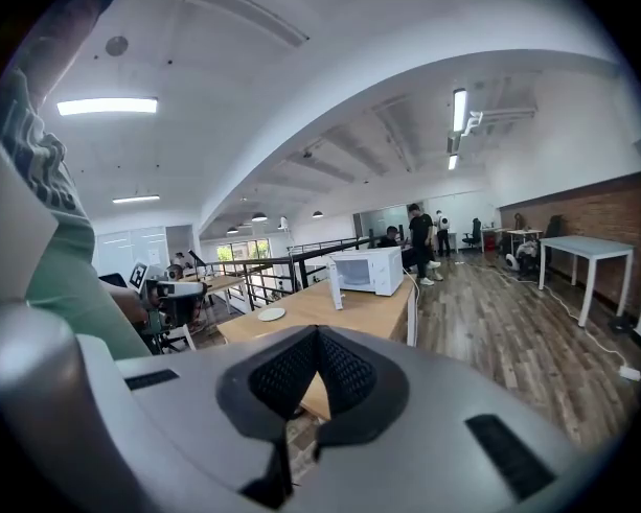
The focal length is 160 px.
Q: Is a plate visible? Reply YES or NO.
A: YES.
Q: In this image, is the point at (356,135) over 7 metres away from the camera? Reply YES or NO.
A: NO.
